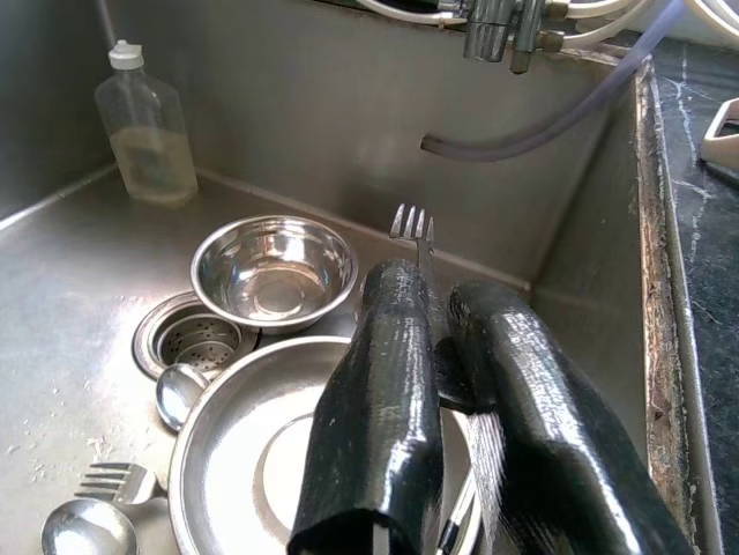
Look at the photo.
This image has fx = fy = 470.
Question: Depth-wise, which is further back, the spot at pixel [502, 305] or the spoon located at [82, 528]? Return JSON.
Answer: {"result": "spoon located at [82, 528]"}

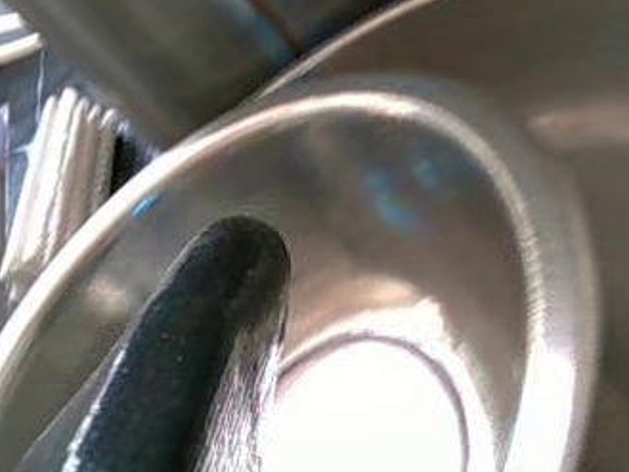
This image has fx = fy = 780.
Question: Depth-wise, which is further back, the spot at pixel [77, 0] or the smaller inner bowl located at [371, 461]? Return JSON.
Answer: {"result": "spot at pixel [77, 0]"}

